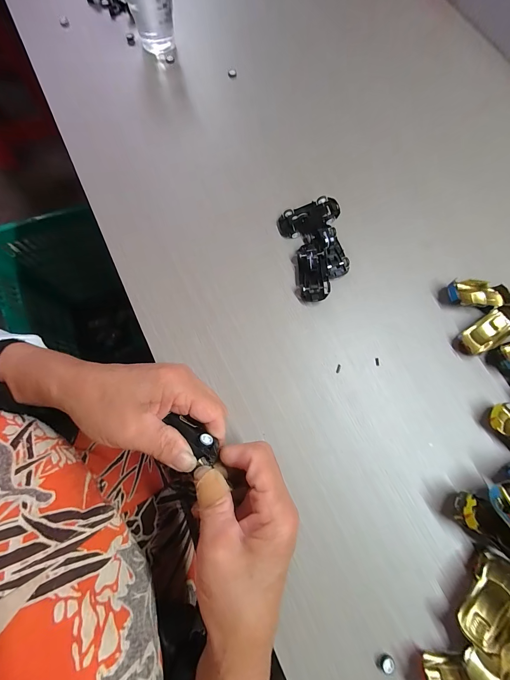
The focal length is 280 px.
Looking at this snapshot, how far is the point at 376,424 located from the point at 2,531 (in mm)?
277

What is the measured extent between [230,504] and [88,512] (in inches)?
3.86

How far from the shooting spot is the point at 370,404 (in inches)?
10.60

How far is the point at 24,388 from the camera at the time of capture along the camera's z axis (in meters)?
0.20

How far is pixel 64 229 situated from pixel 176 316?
2.009ft

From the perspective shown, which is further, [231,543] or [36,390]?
[36,390]

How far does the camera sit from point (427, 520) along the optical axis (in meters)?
0.25

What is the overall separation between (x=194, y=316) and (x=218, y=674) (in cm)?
24.8

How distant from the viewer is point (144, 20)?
0.36 metres

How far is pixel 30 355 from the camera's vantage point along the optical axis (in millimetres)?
215

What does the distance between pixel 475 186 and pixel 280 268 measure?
0.96 meters

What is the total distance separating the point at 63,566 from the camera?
0.538ft

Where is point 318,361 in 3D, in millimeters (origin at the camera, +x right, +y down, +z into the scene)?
(63, 21, 277)

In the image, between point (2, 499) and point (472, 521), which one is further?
point (472, 521)

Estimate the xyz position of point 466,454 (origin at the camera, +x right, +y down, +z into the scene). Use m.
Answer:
(0.198, 0.107, 0.263)

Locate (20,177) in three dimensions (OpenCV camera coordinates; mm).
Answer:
(-965, -669, 1155)

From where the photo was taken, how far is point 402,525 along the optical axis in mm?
244

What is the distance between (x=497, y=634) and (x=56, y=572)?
31.2cm

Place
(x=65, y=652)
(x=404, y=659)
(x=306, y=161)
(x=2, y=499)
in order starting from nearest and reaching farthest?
(x=65, y=652), (x=2, y=499), (x=404, y=659), (x=306, y=161)

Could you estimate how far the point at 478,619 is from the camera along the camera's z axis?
0.721 ft

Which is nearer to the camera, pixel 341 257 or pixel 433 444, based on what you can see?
pixel 433 444

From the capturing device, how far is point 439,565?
9.43 inches

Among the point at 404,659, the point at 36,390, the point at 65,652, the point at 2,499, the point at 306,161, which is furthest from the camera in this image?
the point at 306,161
